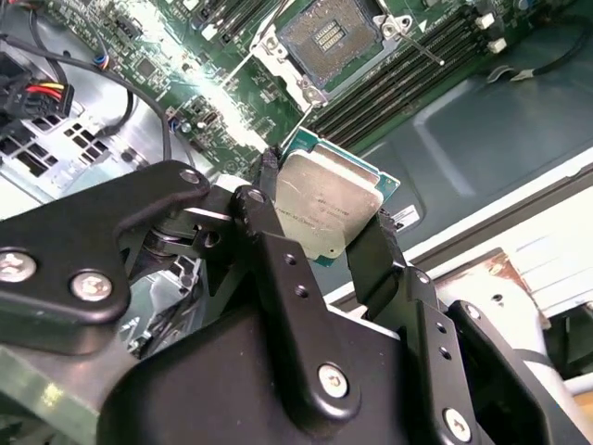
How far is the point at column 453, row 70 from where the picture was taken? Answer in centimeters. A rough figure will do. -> Approx. 28 centimeters
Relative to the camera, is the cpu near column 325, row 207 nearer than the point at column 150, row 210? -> No
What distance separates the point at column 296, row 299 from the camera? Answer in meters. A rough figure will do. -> Approx. 0.08 meters
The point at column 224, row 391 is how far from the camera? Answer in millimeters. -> Approx. 59 millimeters
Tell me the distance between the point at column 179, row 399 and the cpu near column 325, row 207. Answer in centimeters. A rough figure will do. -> Approx. 10 centimeters
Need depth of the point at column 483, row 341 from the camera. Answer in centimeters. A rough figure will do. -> Approx. 10 centimeters
